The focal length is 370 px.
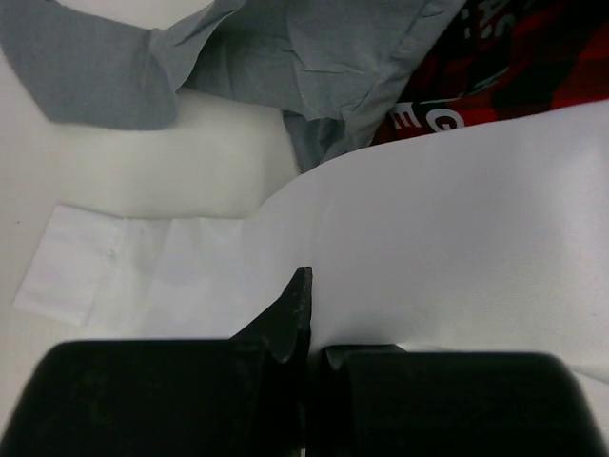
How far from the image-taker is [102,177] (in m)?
0.345

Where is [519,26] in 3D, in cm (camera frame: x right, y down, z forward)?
(17.7, -17.1, 31.1)

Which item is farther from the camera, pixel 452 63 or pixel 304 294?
pixel 452 63

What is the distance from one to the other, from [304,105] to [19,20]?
0.888 ft

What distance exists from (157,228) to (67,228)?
75 millimetres

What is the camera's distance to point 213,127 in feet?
1.296

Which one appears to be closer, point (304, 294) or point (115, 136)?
point (304, 294)

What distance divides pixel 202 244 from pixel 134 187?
8.4 cm

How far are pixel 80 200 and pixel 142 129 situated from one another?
9.0cm

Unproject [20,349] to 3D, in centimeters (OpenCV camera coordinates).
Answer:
(-23.5, 9.8, 29.9)

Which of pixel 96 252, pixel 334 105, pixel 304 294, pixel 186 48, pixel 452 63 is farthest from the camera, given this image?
pixel 452 63

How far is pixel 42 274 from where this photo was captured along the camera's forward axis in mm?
313

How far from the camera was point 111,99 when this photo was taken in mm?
353

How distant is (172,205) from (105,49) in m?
0.162

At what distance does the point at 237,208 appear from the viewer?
38.8 cm

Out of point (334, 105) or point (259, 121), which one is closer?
point (334, 105)

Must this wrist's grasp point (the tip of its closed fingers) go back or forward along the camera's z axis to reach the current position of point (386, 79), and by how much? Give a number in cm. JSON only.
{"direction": "forward", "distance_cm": 12.0}

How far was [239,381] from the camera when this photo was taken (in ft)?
0.108

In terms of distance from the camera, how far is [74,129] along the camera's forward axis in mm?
344

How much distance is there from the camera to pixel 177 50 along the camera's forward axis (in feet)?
0.880

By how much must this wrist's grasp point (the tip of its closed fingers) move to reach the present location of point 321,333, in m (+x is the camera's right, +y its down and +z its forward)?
(0.002, 0.005, -0.064)

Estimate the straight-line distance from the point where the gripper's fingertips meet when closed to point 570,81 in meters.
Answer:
0.185

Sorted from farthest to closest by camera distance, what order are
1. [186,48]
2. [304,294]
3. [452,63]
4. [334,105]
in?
[452,63] > [334,105] > [186,48] > [304,294]

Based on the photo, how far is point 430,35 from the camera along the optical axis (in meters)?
0.228

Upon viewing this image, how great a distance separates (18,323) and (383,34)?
0.355 m

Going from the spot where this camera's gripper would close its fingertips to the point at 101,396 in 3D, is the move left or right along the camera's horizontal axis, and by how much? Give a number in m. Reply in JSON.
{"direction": "left", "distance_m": 0.019}

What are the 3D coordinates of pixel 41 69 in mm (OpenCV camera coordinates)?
(-244, -145, 335)
